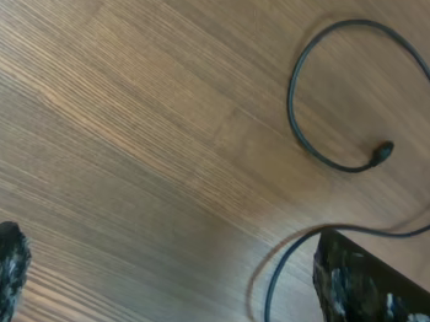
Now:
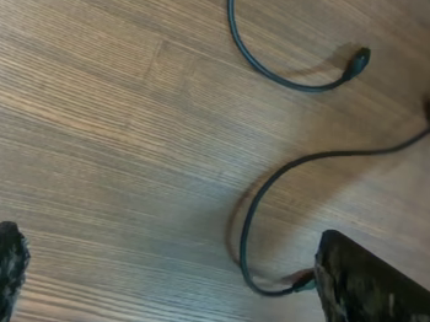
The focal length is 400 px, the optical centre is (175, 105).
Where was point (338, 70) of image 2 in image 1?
[365, 157]
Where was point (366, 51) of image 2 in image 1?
[390, 144]
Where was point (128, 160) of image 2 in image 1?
[187, 202]
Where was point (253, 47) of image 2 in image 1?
[302, 125]
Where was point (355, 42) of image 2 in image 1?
[382, 135]
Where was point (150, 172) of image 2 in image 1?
[202, 216]
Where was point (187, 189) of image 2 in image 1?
[228, 237]
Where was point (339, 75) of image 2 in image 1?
[366, 161]
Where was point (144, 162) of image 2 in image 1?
[199, 207]
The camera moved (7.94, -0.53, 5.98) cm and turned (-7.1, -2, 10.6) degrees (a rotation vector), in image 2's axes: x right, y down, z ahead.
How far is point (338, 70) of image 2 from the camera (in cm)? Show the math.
Same point in image 1: (365, 157)
Lens distortion: small
With the camera's turn undone = (365, 157) rotated by (7.1, 2, -10.6) degrees = (384, 70)
Shift in x = 384 - 338 = 46 px
Pixels from centre = 384 - 175 = 209 px
Depth = (focal length × move right - pixels from centre × move ahead) / shift = (400 × 7.94 - 209 × 5.98) / 46 = (3176 - 1249.82) / 46 = 1926.18 / 46 = 41.9 cm
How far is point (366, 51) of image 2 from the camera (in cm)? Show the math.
Same point in image 1: (390, 144)
Lens distortion: small
With the camera's turn undone = (390, 144) rotated by (7.1, 2, -10.6) degrees = (408, 53)
Shift in x = 408 - 366 = 42 px
Pixels from centre = 408 - 175 = 233 px
Depth = (focal length × move right - pixels from centre × move ahead) / shift = (400 × 7.94 - 233 × 5.98) / 42 = (3176 - 1393.34) / 42 = 1782.66 / 42 = 42.4 cm
